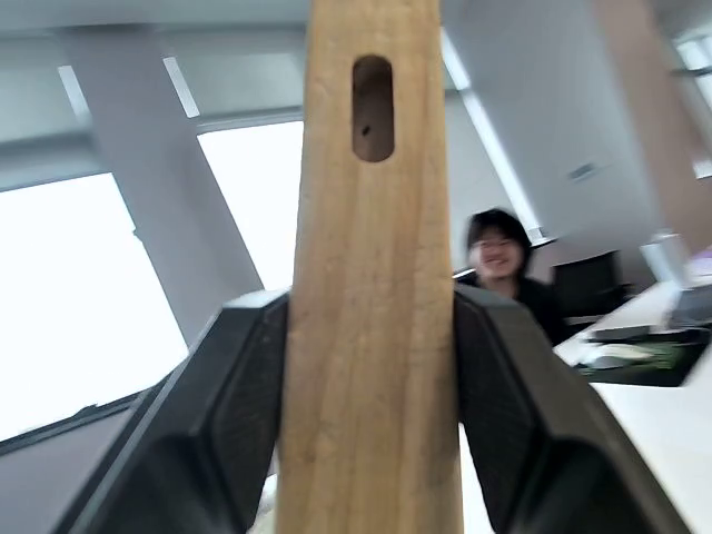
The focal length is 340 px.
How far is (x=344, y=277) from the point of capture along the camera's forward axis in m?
0.080

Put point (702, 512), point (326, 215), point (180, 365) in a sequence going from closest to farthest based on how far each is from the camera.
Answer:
point (180, 365) → point (326, 215) → point (702, 512)

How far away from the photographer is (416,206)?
3.19 inches

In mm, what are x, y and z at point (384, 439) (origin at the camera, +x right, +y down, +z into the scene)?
(5, 35, 75)

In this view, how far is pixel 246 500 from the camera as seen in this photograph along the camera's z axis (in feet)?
0.208

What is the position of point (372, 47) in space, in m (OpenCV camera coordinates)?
(0.003, -0.059, 0.085)

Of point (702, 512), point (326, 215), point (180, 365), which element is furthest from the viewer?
point (702, 512)

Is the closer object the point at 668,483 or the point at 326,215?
the point at 326,215

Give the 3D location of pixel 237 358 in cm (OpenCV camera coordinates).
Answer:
(-2.2, 1.4, 6.1)

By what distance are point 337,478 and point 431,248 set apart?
0.184 ft

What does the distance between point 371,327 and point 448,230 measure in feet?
0.100

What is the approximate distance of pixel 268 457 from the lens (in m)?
0.071

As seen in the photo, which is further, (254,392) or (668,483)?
(668,483)

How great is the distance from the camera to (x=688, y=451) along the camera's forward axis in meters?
0.423

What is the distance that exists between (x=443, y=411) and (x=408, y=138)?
6.5 centimetres

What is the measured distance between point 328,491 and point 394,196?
69mm

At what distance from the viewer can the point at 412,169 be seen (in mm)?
82

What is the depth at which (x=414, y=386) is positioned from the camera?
76 mm

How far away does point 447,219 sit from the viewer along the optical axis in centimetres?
8.3

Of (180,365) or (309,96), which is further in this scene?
(309,96)

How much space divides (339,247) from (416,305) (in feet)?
0.075

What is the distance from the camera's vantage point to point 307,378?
7.7 cm
